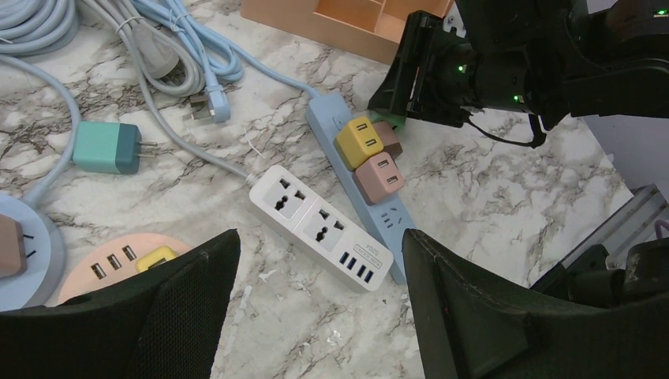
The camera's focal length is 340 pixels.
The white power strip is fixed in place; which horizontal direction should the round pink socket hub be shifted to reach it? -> Right.
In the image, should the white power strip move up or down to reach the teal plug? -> Up.
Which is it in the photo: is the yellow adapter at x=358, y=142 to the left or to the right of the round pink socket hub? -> Right.
